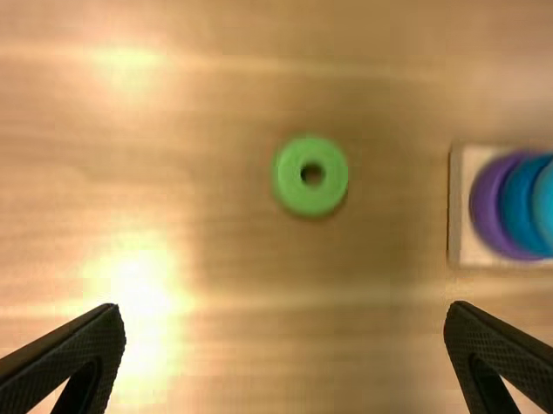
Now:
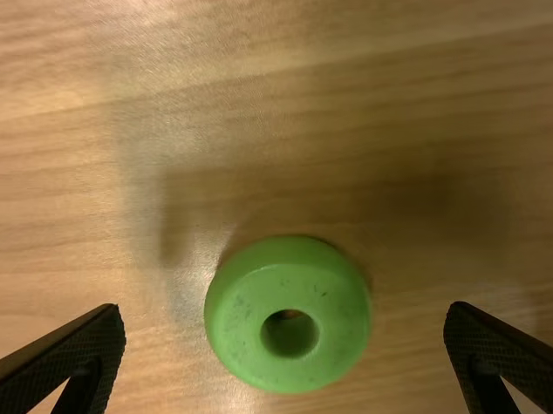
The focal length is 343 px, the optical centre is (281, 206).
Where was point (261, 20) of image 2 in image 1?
[313, 52]
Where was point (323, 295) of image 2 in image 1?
[330, 154]
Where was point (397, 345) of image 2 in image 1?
[358, 215]
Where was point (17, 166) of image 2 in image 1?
[195, 86]
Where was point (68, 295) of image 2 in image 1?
[194, 155]
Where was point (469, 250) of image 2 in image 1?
[391, 166]
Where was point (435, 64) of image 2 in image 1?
[376, 82]
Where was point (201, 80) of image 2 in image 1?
[286, 68]
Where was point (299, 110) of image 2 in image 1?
[323, 88]
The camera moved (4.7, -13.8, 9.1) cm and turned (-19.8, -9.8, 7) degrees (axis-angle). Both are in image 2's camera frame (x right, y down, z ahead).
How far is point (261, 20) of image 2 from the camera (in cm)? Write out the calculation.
In image 1: (313, 52)
Lens distortion: small
With the camera's turn undone = (313, 52) rotated by (19.8, 9.8, -7) degrees = (358, -142)
Disparity in y = -142 - 20 = -162 px
Pixels from centre = -142 - 206 = -348 px
Depth = (focal length * move down - pixels from centre * move ahead) / disparity = (343 * (-13.8) - (-348) * 9.1) / (-162) = (-4733.4 - (-3166.8)) / (-162) = -1566.6 / (-162) = 9.7 cm
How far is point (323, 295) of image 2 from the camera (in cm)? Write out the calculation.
In image 1: (330, 154)
Lens distortion: small
With the camera's turn undone = (330, 154) rotated by (19.8, 9.8, -7) degrees = (387, 4)
Disparity in y = 4 - 295 = -291 px
Pixels from centre = 4 - 206 = -202 px
Depth = (focal length * move down - pixels from centre * move ahead) / disparity = (343 * (-13.8) - (-202) * 9.1) / (-291) = (-4733.4 - (-1838.2)) / (-291) = -2895.2 / (-291) = 9.9 cm
